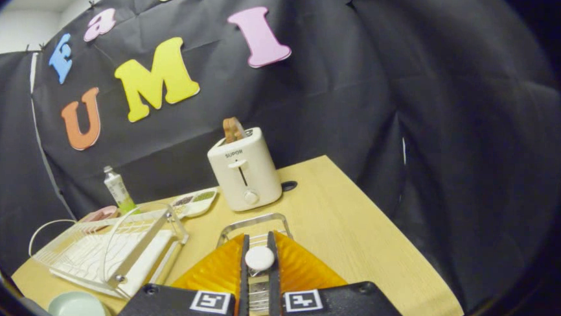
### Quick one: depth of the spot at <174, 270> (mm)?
259

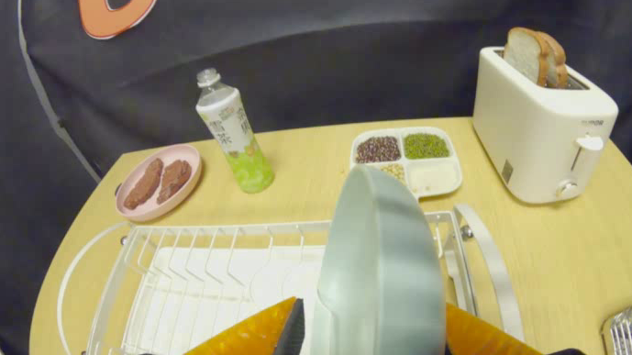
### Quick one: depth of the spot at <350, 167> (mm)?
470

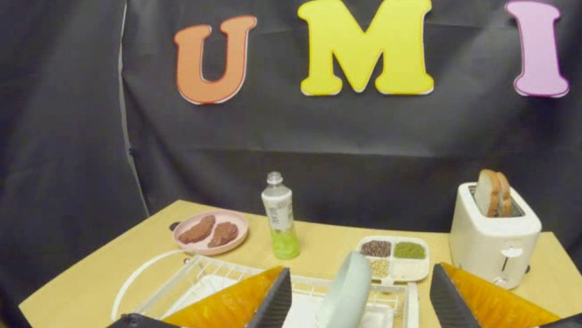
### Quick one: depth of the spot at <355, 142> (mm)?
710

